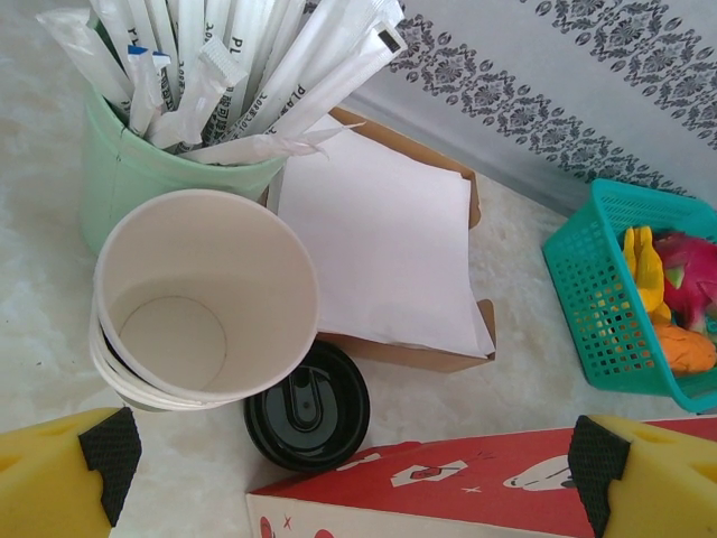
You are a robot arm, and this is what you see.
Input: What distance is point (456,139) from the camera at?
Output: approx. 581 millimetres
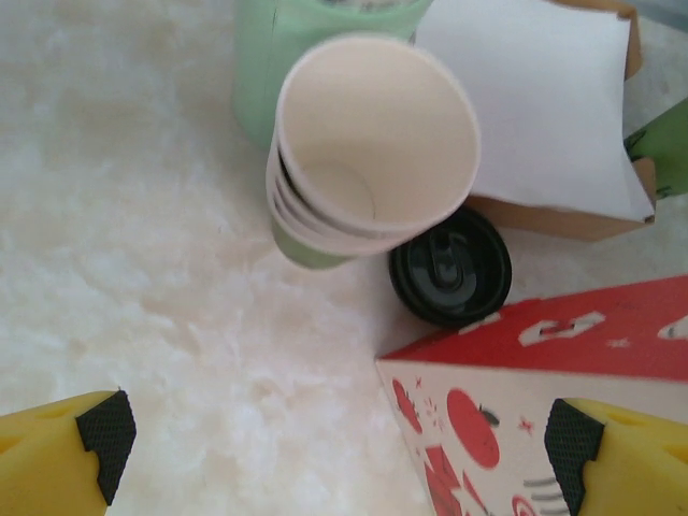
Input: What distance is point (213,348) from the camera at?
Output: approx. 287 millimetres
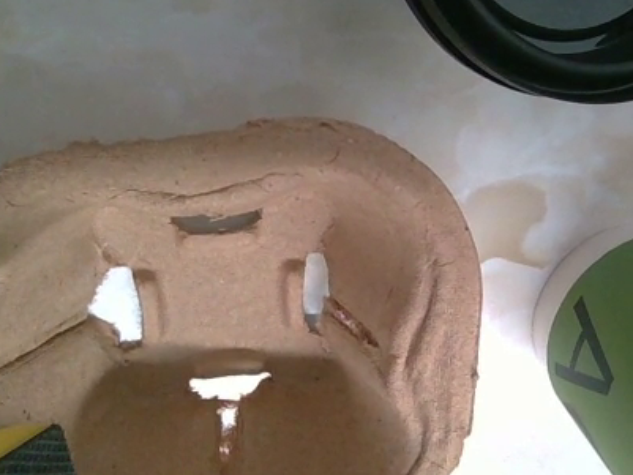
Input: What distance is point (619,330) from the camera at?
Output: approx. 144 millimetres
